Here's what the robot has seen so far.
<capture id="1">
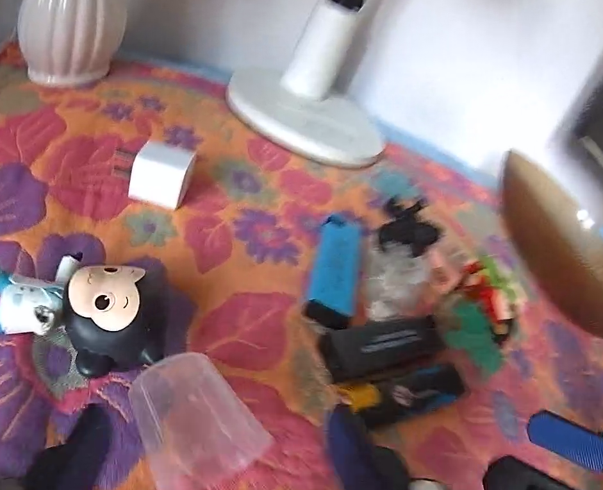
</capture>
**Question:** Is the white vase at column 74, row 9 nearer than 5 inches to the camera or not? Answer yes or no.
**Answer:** no

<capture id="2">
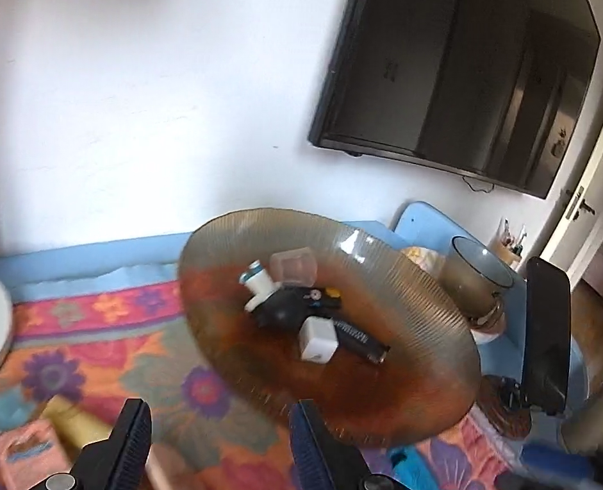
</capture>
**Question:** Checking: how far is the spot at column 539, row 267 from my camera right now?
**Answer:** Approximately 15.6 inches.

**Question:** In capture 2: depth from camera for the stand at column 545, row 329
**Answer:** 14.6 inches.

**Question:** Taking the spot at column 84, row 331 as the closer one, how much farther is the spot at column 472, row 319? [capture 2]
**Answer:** Just about 8.6 inches.

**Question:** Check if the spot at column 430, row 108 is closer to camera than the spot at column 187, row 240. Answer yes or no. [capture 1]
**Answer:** no

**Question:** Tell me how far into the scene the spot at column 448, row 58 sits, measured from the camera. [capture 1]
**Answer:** 17.9 inches.

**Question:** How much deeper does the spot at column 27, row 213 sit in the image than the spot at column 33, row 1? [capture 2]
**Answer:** The spot at column 27, row 213 is 3.8 inches farther back.

